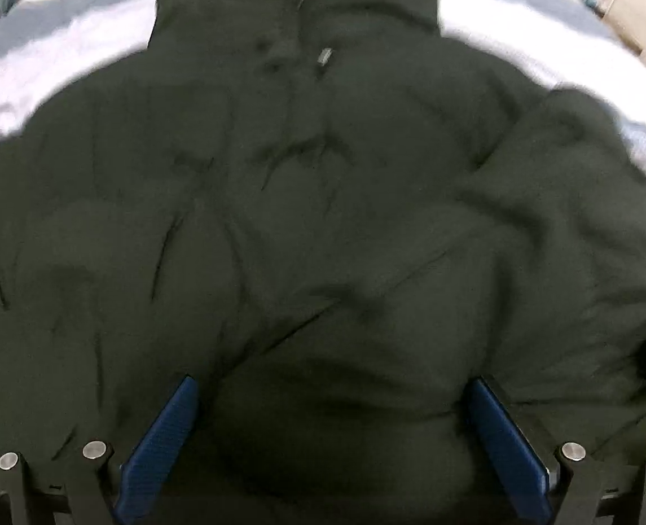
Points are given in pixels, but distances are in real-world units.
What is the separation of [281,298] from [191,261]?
0.05m

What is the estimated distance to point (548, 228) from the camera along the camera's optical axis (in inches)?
4.12

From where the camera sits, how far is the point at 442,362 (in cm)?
9.6

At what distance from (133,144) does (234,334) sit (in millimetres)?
145

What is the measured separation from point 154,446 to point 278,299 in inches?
3.72

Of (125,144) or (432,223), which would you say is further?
(125,144)

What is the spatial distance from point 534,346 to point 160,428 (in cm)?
11.5

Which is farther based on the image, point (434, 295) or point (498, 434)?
point (434, 295)

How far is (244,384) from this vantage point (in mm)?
113

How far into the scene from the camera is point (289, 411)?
10.3cm

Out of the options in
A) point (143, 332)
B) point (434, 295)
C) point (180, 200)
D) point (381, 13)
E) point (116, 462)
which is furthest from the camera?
point (381, 13)

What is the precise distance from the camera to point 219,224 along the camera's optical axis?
0.578 feet

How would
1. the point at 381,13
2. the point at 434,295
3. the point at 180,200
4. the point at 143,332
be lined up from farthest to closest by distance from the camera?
the point at 381,13, the point at 180,200, the point at 143,332, the point at 434,295

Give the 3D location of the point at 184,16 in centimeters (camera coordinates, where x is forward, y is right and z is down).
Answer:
(22.9, -12.2, -21.6)

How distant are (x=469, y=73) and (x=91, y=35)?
0.51 m

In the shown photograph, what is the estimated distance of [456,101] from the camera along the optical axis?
19.7cm

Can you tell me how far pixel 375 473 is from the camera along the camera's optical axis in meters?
0.08

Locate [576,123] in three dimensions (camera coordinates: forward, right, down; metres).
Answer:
(0.152, 0.148, -0.084)

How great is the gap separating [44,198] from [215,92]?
0.14 m

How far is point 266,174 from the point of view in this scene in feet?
0.62

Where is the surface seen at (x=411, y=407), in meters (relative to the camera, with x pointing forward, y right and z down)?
(0.093, 0.026, 0.042)

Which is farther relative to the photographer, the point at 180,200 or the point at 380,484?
the point at 180,200

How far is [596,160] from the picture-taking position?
131 mm
